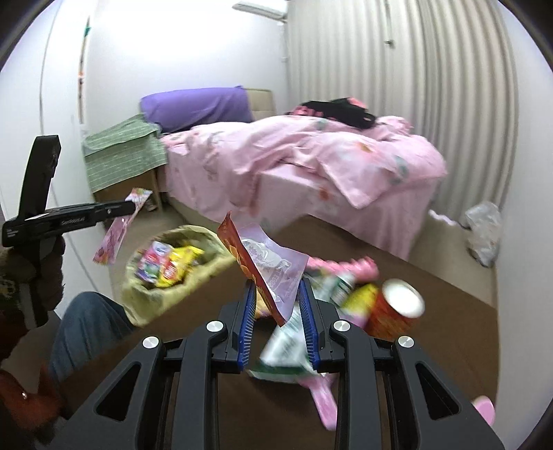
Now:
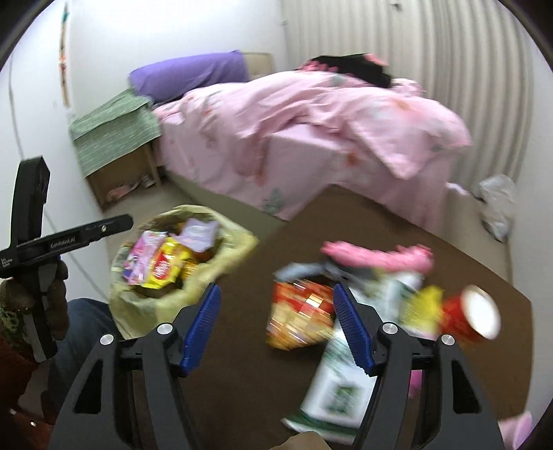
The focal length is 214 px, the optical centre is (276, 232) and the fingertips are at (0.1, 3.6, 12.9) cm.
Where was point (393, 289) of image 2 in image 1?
[331, 282]
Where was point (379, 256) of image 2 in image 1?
[330, 264]
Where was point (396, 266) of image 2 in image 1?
[344, 272]
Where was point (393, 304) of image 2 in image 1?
[331, 293]
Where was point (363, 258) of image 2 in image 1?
[317, 265]
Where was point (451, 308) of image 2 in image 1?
[378, 297]
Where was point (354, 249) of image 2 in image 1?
[313, 259]
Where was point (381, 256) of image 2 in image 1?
[332, 264]
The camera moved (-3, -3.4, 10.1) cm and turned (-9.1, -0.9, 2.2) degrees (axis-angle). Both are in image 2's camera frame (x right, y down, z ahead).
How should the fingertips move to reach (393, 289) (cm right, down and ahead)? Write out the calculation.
Match in image 1: (331, 282)
Lens distortion: too large to triangulate
Depth ≈ 17.2 cm
Right of the camera ≈ 10.8 cm
Down from the camera ≈ 5.2 cm
From the fingertips = (right, down, depth) - fingertips = (10.8, 5.2, 17.2) - (0.1, 3.6, 12.9) = (10.7, 1.6, 4.3) cm
Between the fingers? no
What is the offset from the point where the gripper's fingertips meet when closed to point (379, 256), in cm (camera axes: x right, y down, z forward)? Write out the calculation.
Match in image 1: (330, 264)
Lens distortion: too large to triangulate
Depth ≈ 23.6 cm
Right of the camera ≈ 12.4 cm
Down from the camera ≈ 2.9 cm
From the fingertips = (right, down, depth) - fingertips = (12.4, 2.9, 23.6) - (0.1, 3.6, 12.9) = (12.3, -0.7, 10.7) cm
Between the fingers? no
